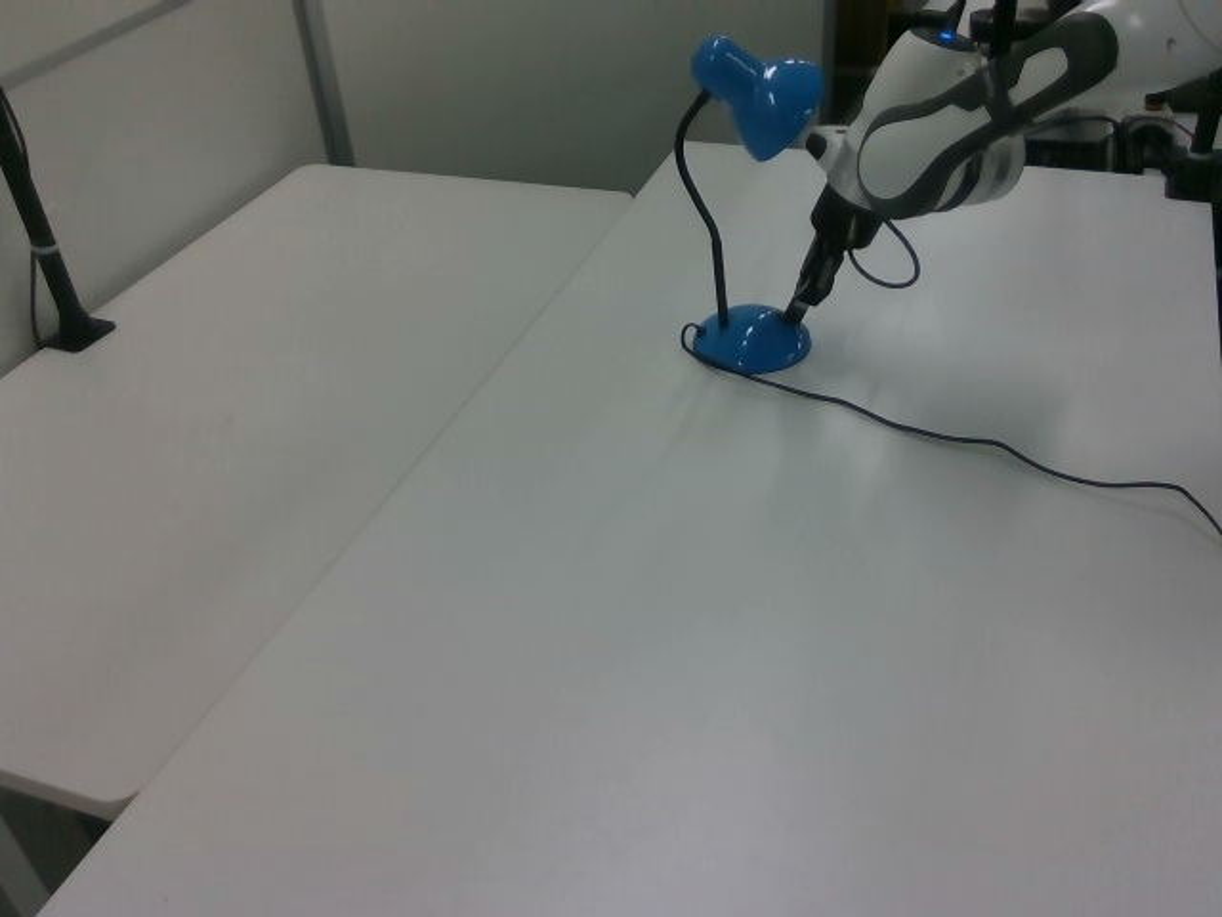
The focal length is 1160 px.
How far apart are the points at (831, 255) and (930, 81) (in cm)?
21.5
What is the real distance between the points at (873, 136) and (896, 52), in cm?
12.3
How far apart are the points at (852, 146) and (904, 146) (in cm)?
15.9
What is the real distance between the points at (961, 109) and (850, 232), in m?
0.247
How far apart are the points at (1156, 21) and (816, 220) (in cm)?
41.3
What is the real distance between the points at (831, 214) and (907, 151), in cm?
20.0
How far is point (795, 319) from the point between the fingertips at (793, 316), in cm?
1.4
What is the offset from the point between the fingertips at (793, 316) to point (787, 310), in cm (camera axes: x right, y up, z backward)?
-0.9, 0.5, 1.3
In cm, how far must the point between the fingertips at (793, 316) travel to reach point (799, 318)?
1.8
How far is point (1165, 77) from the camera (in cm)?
94.7
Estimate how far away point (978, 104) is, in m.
1.002
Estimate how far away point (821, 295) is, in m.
1.285
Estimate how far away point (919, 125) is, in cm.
104.2
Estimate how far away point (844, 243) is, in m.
1.258
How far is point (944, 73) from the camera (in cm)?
111.7
